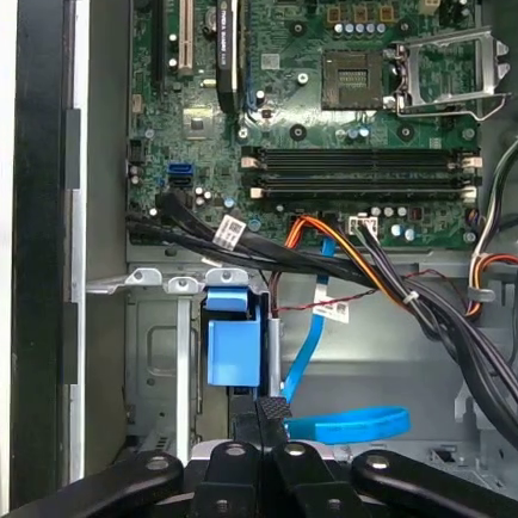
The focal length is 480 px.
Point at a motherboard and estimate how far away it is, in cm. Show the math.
Pixel: (309, 79)
Opposite edges: (132, 90), (494, 98)
Span in the image = sqrt((494 - 132)^2 + (98 - 90)^2) = 362 px
Actual span: about 24.4 cm
Depth = focal length * actual span / span in the image = 480 * 24.4 / 362 = 32.4 cm
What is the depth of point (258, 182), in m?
0.32
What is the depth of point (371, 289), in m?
0.28
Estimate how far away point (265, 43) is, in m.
0.34
